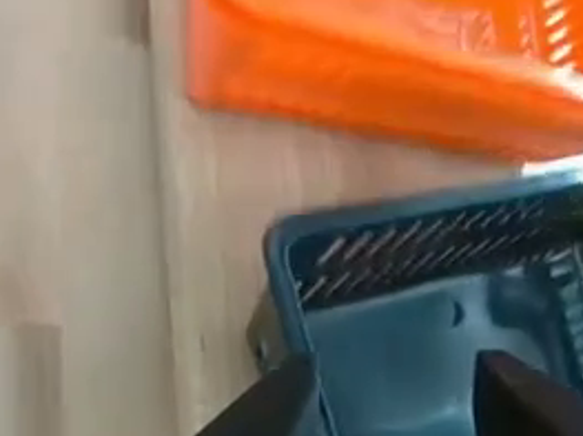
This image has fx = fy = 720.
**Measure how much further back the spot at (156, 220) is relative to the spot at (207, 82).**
4 centimetres

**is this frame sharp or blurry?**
It's blurry, with soft edges across the whole frame.

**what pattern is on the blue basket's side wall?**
rows of slanted slots

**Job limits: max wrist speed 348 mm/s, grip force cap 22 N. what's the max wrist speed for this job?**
The max wrist speed is 348 mm/s.

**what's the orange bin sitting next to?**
a dark blue basket

